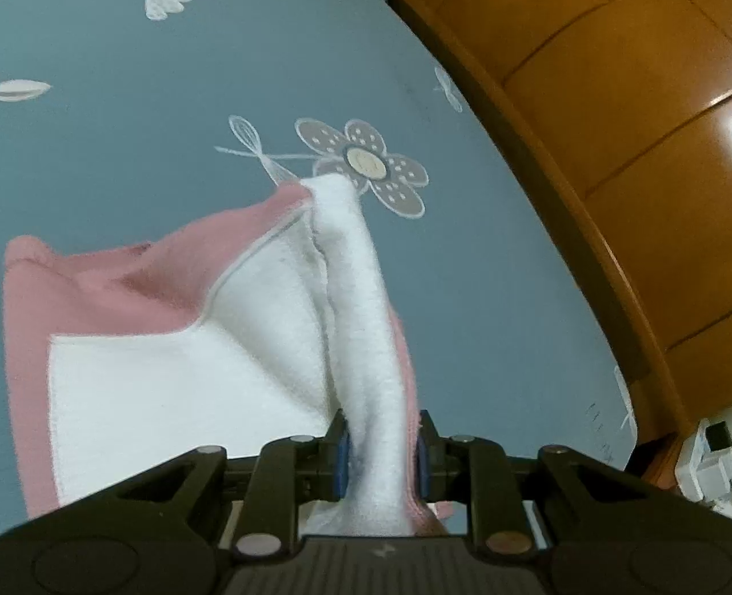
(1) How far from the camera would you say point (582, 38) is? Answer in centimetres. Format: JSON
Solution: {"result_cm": 54.0}
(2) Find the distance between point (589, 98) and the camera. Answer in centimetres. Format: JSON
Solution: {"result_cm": 54.7}
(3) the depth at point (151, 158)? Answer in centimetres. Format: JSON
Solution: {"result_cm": 30.3}
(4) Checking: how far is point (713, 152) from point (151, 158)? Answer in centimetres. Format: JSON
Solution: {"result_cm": 67.1}
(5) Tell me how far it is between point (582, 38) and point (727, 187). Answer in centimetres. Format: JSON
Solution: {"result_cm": 33.4}
